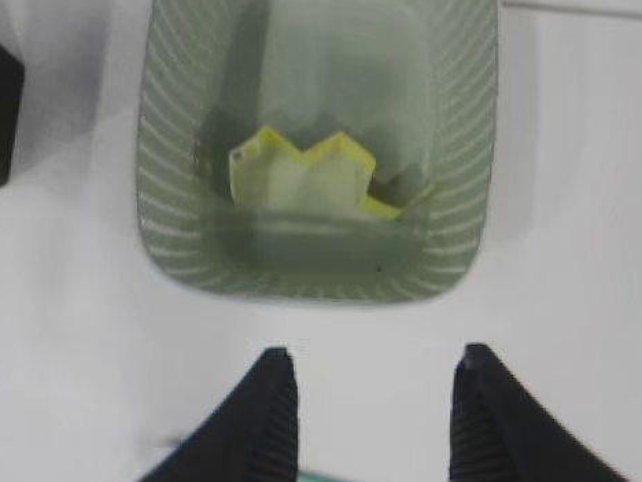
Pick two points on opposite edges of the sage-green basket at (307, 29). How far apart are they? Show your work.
Physical size: about 15.8 cm
Edge pixels: (140, 111), (495, 111)
Apparent size = 495 - 140 = 355 px
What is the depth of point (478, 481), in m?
0.098
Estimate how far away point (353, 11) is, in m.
0.396
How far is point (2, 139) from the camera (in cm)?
35.8
